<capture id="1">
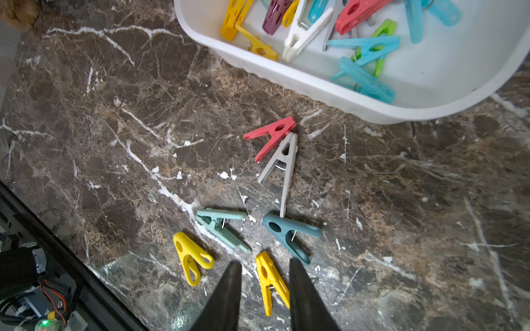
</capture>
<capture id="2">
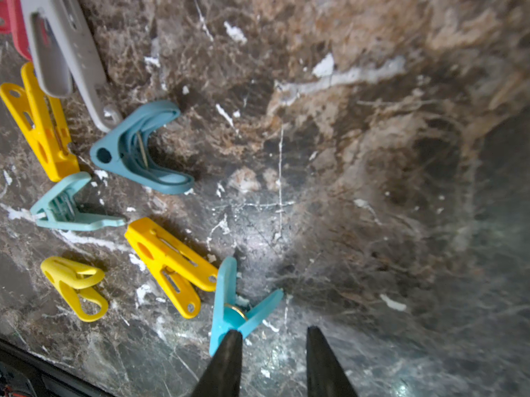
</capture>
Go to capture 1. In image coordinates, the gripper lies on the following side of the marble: right.
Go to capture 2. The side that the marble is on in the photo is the right.
